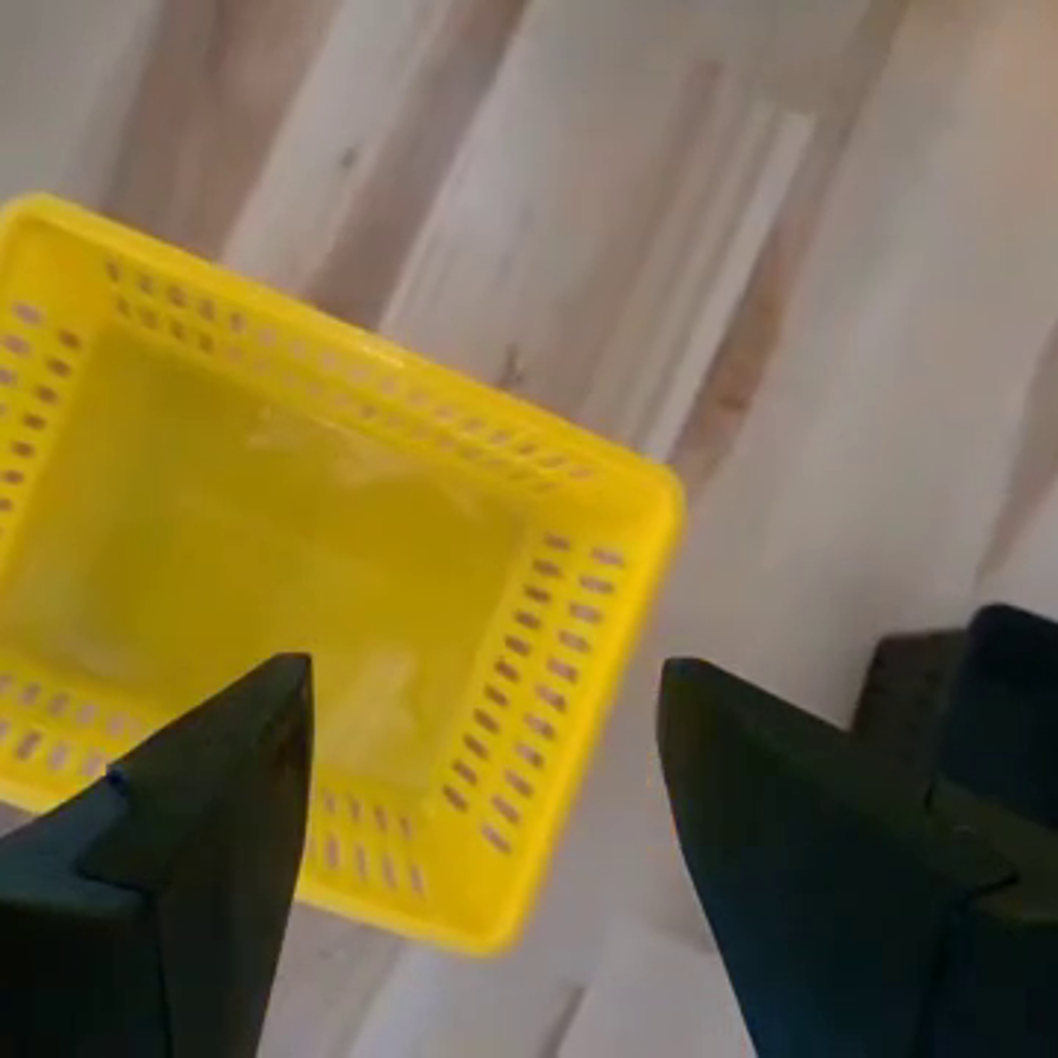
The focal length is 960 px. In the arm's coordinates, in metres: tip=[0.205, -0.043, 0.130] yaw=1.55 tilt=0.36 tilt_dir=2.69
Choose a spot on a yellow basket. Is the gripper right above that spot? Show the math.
Yellow basket: pixel (251, 559)
Spot straight below the gripper: (373, 598)
Offset right in the picture ≈ -0.031 m
Offset up in the picture ≈ 0.010 m
Picture right, in the arm's axes = (cos(yaw), sin(yaw)) = (cos(1.55), sin(1.55)) = (0.021, 1.000)
Picture up, in the arm's axes = (-sin(yaw), cos(yaw)) = (-1.000, 0.021)
Move = offset right × picture right + offset up × picture up = -0.031 × (0.021, 1.000) + 0.010 × (-1.000, 0.021) = (-0.011, -0.031) m
Goal = tip + move = (0.205, -0.043) + (-0.011, -0.031) = (0.194, -0.074) m
Length of the move = √((-0.011)² + (-0.031)²) = 0.033 m
Lined up (within 0.02 m)? 0.033 ≥ 0.02, so no
